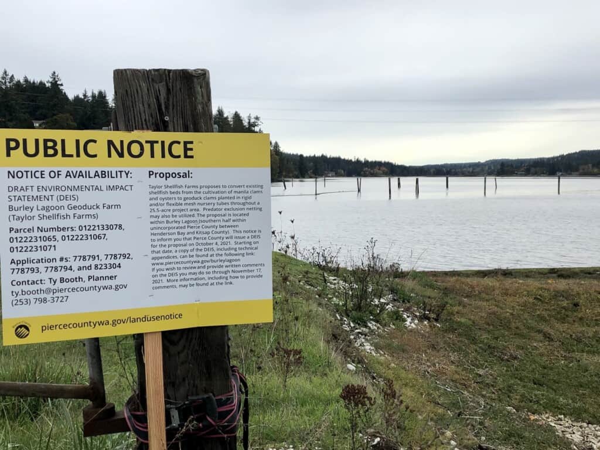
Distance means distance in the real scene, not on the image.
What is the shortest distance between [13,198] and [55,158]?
223 millimetres

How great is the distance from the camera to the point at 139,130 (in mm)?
2020

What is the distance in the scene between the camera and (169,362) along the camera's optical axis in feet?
7.00

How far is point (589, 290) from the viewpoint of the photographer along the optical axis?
11125 mm

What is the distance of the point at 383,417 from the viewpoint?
143 inches

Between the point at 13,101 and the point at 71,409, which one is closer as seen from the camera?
the point at 71,409

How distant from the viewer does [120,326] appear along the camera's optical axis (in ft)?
6.49

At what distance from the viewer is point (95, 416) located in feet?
7.05

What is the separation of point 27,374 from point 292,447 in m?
2.40

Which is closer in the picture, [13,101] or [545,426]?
[545,426]

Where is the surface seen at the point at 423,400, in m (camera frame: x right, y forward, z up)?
(1.37, 5.09, -1.95)

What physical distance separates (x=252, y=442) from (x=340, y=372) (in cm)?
171

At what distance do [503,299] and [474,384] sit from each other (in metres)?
5.11

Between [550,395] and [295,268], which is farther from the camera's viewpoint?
[295,268]

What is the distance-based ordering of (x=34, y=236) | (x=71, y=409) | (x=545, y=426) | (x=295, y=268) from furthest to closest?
(x=295, y=268)
(x=545, y=426)
(x=71, y=409)
(x=34, y=236)

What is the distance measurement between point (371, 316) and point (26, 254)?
23.7ft

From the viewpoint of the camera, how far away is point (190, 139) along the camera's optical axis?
6.79 feet

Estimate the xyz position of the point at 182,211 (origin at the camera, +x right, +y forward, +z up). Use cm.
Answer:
(-53, 205, 6)

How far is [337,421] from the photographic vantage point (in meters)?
3.88

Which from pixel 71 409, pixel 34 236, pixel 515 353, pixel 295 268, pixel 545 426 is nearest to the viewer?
pixel 34 236

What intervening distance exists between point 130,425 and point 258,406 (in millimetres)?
2126

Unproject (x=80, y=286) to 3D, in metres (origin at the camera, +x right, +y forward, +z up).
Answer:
(-0.92, 1.93, -0.26)

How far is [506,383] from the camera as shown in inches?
249
